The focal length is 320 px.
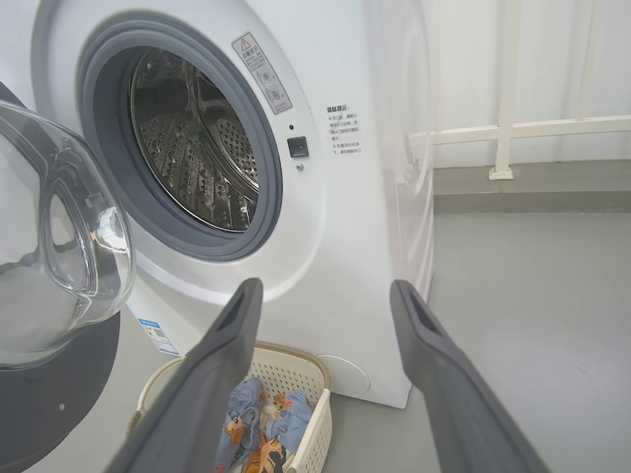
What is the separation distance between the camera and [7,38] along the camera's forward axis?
1.444ft

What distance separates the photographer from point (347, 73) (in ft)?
0.994

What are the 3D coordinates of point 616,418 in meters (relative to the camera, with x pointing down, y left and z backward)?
(0.284, -0.472, -0.464)

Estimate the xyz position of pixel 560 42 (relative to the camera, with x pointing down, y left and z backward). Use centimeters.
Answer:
(-57.1, -71.9, -95.8)

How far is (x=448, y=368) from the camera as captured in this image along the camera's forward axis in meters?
0.070

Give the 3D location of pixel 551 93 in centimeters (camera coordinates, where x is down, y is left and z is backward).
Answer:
(-45.1, -74.0, -102.9)

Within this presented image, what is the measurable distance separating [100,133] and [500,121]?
1128mm

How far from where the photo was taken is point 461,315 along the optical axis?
2.374 feet

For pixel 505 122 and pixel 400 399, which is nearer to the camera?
pixel 400 399

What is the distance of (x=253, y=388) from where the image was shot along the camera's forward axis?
560 mm

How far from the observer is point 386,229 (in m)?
0.367

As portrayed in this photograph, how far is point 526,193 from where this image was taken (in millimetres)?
1021

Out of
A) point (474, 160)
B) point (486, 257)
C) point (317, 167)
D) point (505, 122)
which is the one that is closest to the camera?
point (317, 167)

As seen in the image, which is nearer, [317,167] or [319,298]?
[317,167]

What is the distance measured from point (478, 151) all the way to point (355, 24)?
108.7cm

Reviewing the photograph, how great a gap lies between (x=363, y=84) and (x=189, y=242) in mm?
386

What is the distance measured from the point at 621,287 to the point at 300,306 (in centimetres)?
73.7

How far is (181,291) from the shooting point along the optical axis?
0.592 meters

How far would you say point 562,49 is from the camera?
963 mm

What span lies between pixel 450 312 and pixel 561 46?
2.864 feet

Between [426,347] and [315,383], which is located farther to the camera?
[315,383]

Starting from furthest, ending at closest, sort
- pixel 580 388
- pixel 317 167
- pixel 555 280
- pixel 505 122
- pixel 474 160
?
pixel 474 160, pixel 505 122, pixel 555 280, pixel 580 388, pixel 317 167

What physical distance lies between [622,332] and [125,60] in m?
0.966
